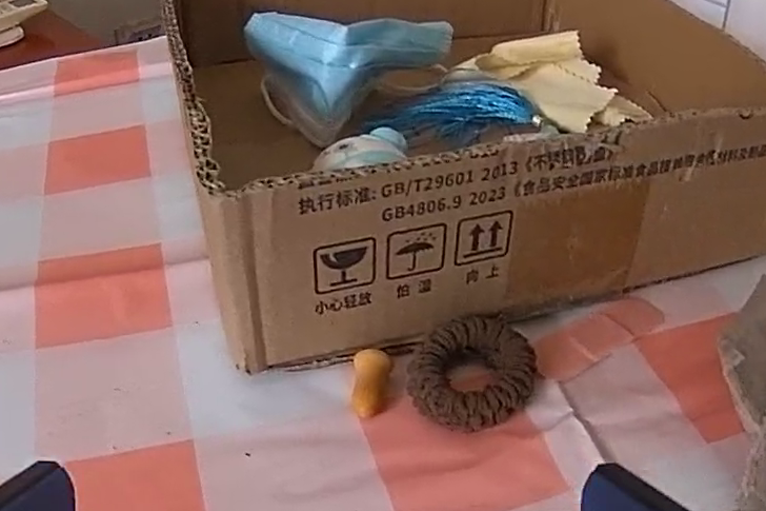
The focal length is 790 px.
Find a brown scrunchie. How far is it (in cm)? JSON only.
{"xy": [470, 376], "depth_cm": 26.3}
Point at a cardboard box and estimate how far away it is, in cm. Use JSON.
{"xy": [547, 251], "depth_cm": 26.8}
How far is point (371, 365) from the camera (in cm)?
26.1
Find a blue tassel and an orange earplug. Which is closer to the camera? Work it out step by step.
Blue tassel: at (459, 109), depth ≈ 36.5 cm
Orange earplug: at (370, 382), depth ≈ 25.7 cm
Depths: 25.7 < 36.5
Closer: orange earplug
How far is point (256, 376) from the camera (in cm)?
27.2
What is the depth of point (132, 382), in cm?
27.1
